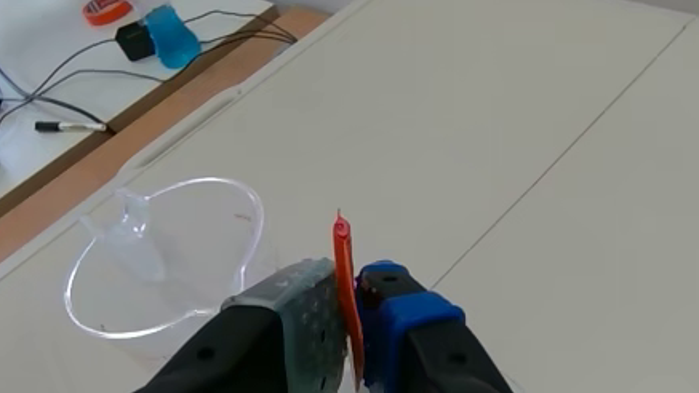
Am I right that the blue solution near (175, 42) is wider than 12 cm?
nope
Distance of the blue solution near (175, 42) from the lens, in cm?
97
